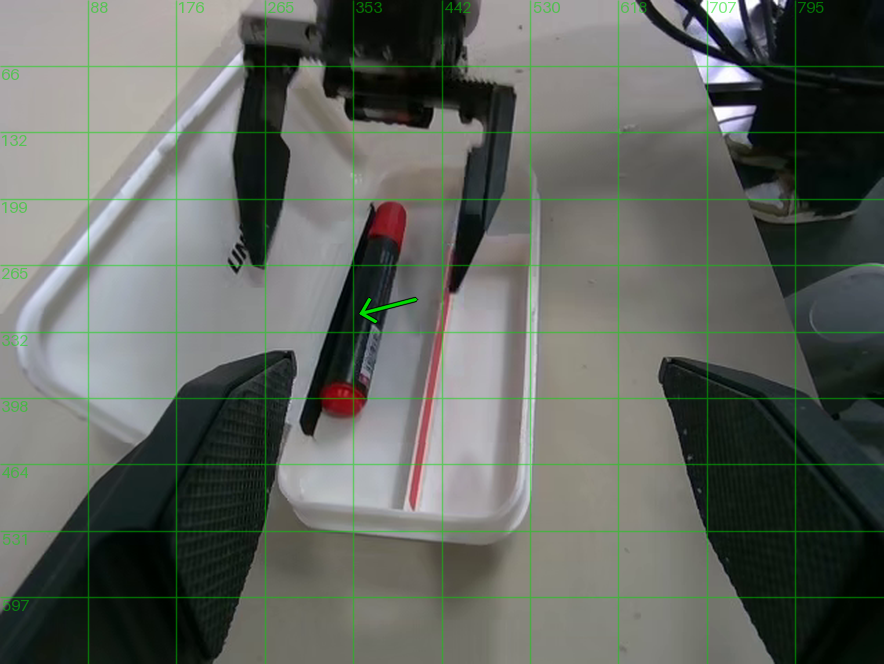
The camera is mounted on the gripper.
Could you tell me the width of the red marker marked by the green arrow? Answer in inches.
0.6 inches

